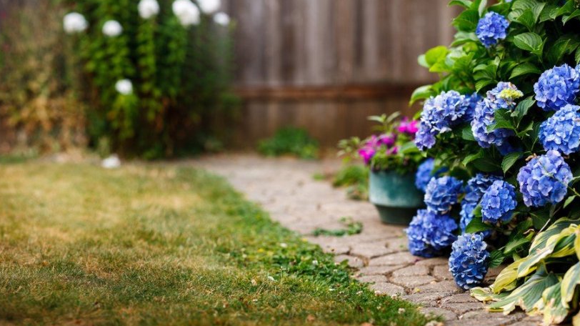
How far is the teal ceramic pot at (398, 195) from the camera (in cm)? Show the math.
Edges: (395, 172), (395, 225)
Physical size ≈ 26.6 cm
Size in the image = 225 - 172 = 53 px
Focal length ≈ 820 px
Distance = focal length × physical size / size in the image = 820 × 26.6 / 53 = 411.5 cm
